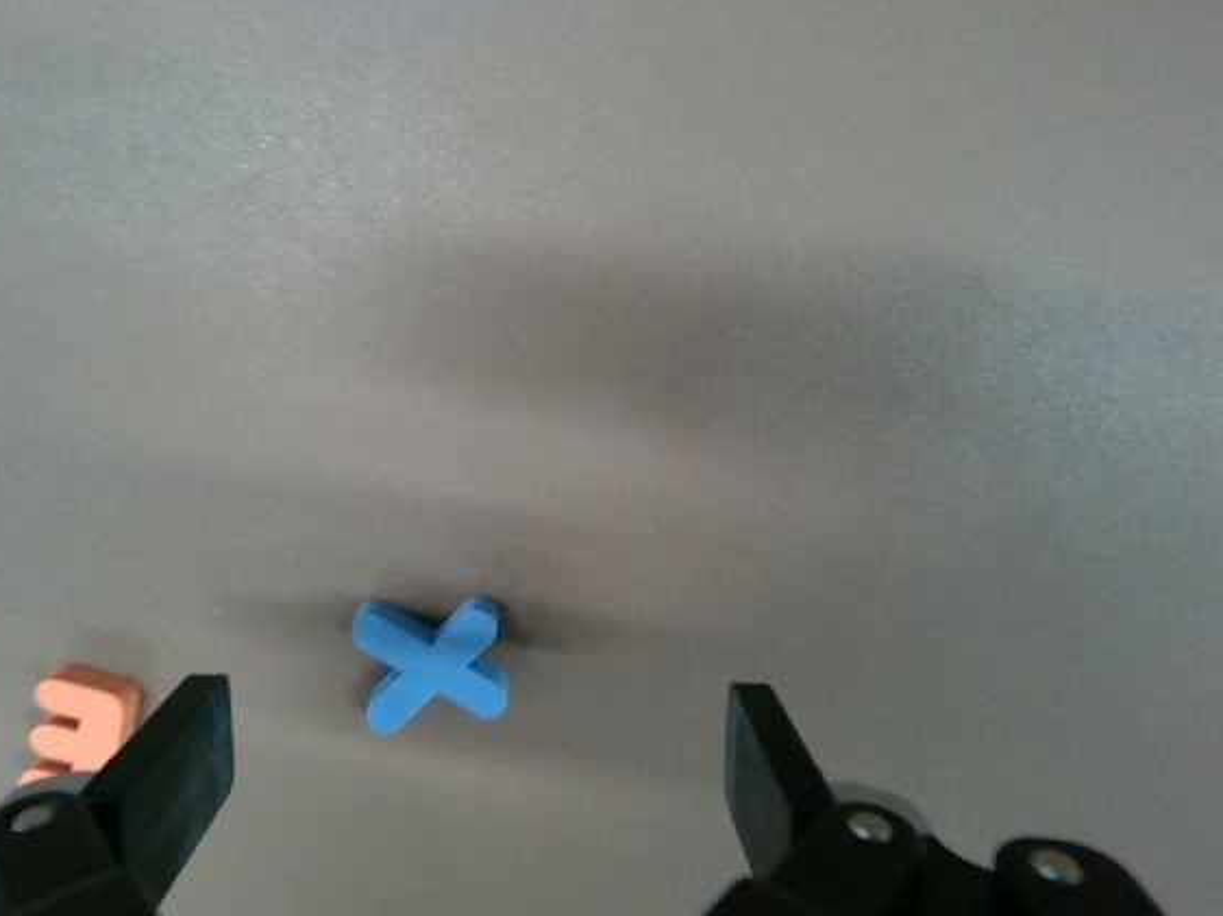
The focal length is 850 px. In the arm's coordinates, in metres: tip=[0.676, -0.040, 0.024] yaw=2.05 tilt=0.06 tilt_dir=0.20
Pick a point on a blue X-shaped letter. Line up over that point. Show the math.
Blue X-shaped letter: pixel (434, 662)
Spot straight below the gripper: (488, 670)
Error right in the picture ≈ -0.012 m
Error up in the picture ≈ 0.002 m
Picture right, in the arm's axes = (cos(yaw), sin(yaw)) = (cos(2.05), sin(2.05)) = (-0.461, 0.887)
Picture up, in the arm's axes = (-sin(yaw), cos(yaw)) = (-0.887, -0.461)
Move = error right × picture right + error up × picture up = -0.012 × (-0.461, 0.887) + 0.002 × (-0.887, -0.461) = (0.004, -0.012) m
Target = tip + move = (0.676, -0.040) + (0.004, -0.012) = (0.680, -0.052) m
Length of the move = √(0.004² + (-0.012)²) = 0.013 m
Lined up before the move (within 0.02 m)? 0.013 < 0.02, so yes
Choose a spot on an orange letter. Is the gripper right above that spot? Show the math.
Orange letter: pixel (77, 716)
Spot straight below the gripper: (488, 670)
Error right in the picture ≈ -0.094 m
Error up in the picture ≈ -0.012 m
Picture right, in the arm's axes = (cos(yaw), sin(yaw)) = (cos(2.05), sin(2.05)) = (-0.461, 0.887)
Picture up, in the arm's axes = (-sin(yaw), cos(yaw)) = (-0.887, -0.461)
Move = error right × picture right + error up × picture up = -0.094 × (-0.461, 0.887) + (-0.012) × (-0.887, -0.461) = (0.054, -0.078) m
Target = tip + move = (0.676, -0.040) + (0.054, -0.078) = (0.730, -0.118) m
Length of the move = √(0.054² + (-0.078)²) = 0.095 m
Lined up (within 0.02 m)? 0.095 ≥ 0.02, so no
